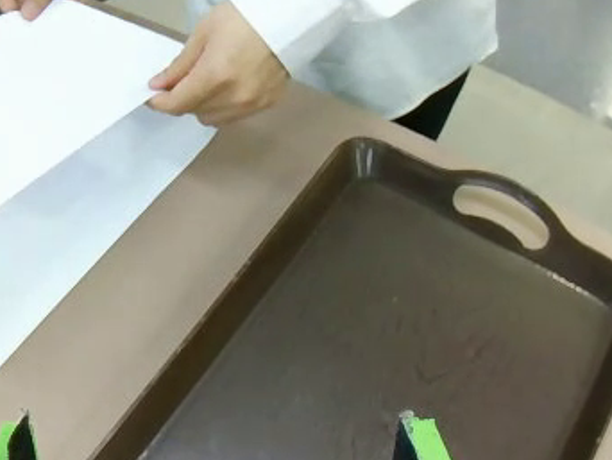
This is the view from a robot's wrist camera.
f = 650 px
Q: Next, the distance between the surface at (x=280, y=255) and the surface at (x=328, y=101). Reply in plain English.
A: approx 168 millimetres
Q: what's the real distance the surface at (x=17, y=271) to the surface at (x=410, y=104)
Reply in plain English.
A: About 441 millimetres.
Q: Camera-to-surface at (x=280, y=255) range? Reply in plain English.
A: Roughly 504 millimetres from the viewpoint.
